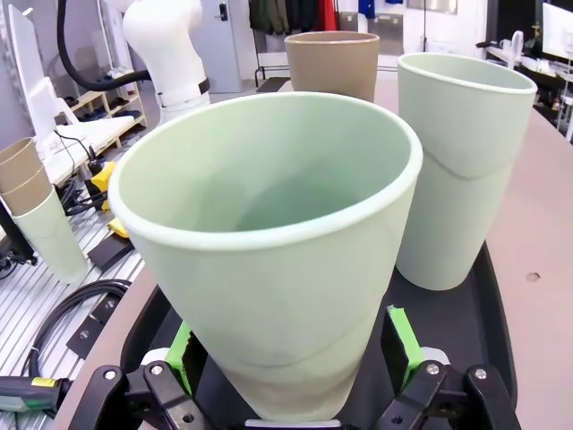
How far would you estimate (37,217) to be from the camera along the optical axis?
37.5cm

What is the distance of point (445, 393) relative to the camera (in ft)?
0.27

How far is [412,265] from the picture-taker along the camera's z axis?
228 mm

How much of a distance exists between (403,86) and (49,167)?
2.980ft

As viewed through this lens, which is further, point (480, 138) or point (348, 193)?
point (480, 138)

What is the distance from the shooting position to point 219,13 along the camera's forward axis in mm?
2938

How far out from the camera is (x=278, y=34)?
3.21 meters

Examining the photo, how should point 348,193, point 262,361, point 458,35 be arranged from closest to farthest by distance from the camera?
point 262,361
point 348,193
point 458,35

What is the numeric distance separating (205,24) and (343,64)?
3678mm

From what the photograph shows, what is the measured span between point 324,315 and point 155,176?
63mm

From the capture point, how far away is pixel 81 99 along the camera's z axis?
232.2 cm

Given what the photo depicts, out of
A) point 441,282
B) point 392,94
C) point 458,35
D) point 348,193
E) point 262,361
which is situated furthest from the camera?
point 458,35

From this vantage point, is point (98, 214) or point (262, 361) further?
point (98, 214)

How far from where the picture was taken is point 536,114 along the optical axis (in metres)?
0.52

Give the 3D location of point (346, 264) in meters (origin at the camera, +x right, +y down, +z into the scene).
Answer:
(0.011, 0.007, 0.063)

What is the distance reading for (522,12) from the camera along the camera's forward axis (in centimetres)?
254.5

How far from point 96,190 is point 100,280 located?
0.24m

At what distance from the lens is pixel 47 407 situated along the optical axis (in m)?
0.26

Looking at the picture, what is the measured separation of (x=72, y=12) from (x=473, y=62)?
3.53 m

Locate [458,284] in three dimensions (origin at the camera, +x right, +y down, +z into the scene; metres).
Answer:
(0.135, 0.046, 0.231)

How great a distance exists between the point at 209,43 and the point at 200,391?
150.89 inches

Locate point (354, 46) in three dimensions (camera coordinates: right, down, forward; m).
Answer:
(0.052, -0.144, 0.226)
